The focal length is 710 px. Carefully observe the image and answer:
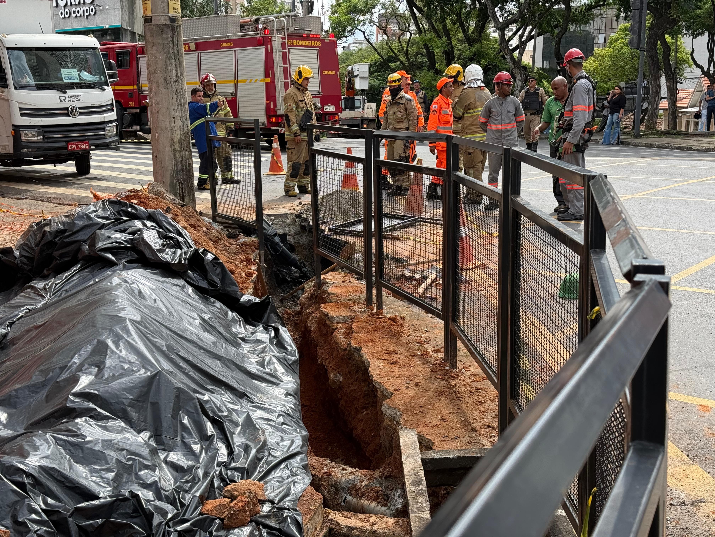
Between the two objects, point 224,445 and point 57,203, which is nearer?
point 224,445

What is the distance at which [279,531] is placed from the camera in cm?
275

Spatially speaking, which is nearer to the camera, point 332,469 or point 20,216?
point 332,469

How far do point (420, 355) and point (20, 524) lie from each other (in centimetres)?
293

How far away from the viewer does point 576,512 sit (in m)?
2.40

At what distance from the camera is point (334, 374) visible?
536 cm

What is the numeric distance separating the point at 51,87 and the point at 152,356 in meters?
11.7

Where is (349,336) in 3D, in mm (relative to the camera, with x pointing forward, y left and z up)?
(5426, 65, -523)

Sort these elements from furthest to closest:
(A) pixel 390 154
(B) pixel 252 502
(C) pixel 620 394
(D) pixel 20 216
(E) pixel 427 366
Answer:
(A) pixel 390 154 → (D) pixel 20 216 → (E) pixel 427 366 → (B) pixel 252 502 → (C) pixel 620 394

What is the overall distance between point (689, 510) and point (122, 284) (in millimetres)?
3156

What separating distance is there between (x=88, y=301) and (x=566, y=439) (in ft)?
12.3

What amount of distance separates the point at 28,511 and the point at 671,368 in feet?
13.1

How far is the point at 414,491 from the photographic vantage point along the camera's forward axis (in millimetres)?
3166

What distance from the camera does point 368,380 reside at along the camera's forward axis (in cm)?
484

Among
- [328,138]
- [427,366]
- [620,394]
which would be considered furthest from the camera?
[328,138]

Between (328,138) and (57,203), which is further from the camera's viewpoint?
(328,138)

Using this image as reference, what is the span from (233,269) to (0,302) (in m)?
2.32

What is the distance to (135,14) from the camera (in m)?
38.2

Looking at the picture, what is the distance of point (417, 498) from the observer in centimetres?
313

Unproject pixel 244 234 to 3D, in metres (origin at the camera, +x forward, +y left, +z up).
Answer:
(8.54, 1.37, 0.41)

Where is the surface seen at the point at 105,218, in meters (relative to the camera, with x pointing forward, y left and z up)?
(5.01, 1.79, 0.35)

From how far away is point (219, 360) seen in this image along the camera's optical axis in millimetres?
3920

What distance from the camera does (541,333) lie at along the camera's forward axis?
2.87m
